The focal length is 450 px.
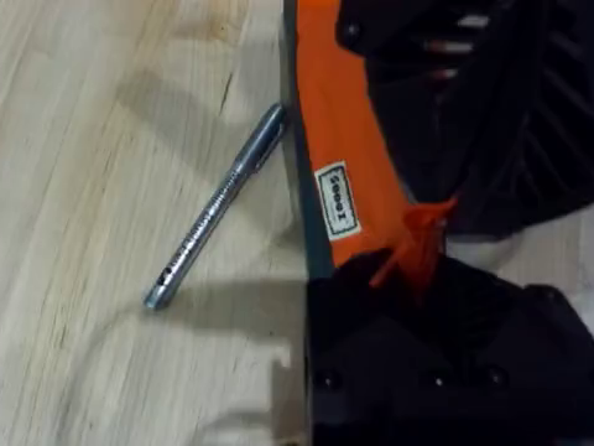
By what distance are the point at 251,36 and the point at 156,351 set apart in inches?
8.12

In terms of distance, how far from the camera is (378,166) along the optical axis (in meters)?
0.164

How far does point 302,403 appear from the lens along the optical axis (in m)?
0.244

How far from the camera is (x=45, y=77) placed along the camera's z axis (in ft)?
0.956

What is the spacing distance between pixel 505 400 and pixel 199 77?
0.865 feet

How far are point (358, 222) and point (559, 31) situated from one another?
93mm

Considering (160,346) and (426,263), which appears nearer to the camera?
(426,263)

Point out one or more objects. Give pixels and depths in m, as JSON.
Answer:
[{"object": "silver pen", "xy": [213, 212], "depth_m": 0.263}]

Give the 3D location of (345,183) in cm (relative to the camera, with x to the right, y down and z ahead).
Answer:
(2.0, -1.6, 18.5)

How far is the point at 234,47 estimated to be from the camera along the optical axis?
0.297 meters

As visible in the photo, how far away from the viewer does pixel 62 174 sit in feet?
0.903

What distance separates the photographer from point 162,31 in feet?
0.984

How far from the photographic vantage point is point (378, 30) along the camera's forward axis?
0.139m

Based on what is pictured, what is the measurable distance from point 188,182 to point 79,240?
7.2 centimetres

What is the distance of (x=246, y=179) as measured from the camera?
0.271m

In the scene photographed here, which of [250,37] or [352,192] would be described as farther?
[250,37]

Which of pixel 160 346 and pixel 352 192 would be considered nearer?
pixel 352 192

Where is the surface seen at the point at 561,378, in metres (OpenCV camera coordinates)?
(0.059, 0.035, 0.101)
